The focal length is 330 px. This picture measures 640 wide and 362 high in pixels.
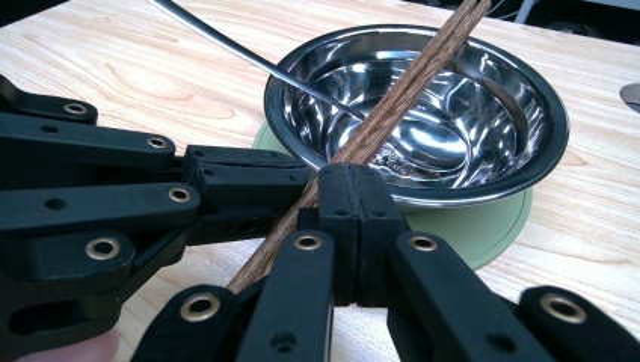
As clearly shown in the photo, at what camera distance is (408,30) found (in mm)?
196

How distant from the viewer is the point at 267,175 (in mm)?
99

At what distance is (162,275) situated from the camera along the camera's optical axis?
15.3 centimetres

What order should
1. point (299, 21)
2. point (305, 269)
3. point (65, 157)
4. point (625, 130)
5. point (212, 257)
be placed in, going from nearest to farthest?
point (305, 269), point (65, 157), point (212, 257), point (625, 130), point (299, 21)

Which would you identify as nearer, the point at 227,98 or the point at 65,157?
the point at 65,157

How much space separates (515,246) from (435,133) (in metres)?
0.07

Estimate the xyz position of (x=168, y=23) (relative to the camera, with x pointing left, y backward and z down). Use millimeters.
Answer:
(151, -325, -157)

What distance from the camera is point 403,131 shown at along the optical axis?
0.19m

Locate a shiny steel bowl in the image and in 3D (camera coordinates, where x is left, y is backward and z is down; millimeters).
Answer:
(467, 113), at (-83, -185, -38)

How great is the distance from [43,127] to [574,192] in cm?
23.2

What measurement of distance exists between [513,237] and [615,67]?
21.0cm

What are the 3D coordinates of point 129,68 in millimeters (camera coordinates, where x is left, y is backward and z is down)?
(158, -271, -93)

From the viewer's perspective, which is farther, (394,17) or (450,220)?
(394,17)

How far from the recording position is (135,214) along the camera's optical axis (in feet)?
0.23

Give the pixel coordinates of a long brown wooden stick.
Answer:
(408, 83)

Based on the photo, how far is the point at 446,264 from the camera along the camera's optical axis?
0.06m

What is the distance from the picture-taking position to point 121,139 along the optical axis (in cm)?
8.8

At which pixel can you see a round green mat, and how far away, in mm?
(483, 227), 161 mm

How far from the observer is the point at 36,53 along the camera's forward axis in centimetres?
29.0

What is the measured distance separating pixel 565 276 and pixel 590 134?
0.11 m

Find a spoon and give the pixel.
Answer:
[249,52]
